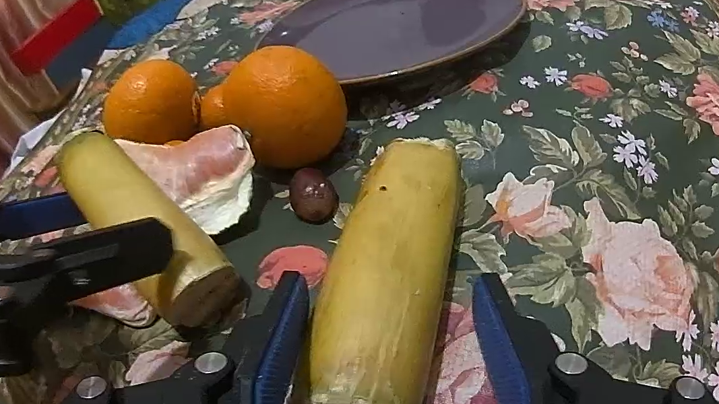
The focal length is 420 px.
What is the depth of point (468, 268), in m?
0.143
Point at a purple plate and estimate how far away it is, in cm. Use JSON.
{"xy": [405, 21], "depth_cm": 28.8}
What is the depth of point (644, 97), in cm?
20.0
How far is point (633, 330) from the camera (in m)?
0.117
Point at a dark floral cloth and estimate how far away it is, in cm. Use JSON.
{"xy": [652, 203], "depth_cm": 15.3}
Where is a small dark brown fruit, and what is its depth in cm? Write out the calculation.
Pixel: (315, 200)
Opposite edges: (313, 168), (313, 222)
Size in pixels = 222 - 168 = 54 px
True size: about 2.4 cm
Depth = focal length * true size / size in pixels = 420 * 2.4 / 54 = 18.7 cm
